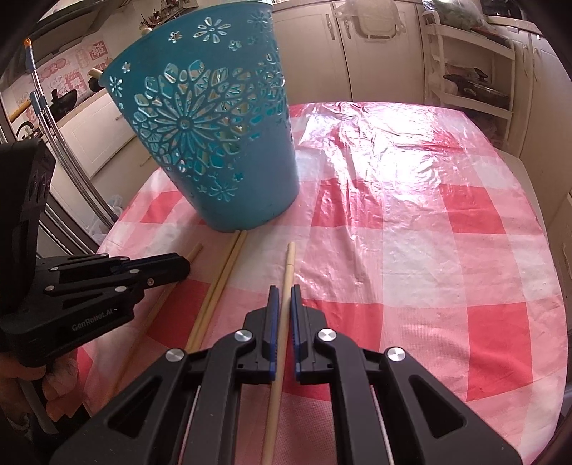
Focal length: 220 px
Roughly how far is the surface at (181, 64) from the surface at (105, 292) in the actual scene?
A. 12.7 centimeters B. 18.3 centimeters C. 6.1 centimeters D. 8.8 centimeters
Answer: A.
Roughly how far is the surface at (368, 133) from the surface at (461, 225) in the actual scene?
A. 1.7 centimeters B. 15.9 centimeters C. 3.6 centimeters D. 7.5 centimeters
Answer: B.
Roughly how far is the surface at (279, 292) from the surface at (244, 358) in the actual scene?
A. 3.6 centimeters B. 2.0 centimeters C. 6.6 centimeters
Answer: C.
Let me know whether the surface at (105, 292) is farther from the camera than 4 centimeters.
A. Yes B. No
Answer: A.
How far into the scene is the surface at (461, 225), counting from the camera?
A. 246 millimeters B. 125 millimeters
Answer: B.
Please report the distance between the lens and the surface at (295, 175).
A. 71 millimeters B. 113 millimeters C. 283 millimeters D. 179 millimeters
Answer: D.
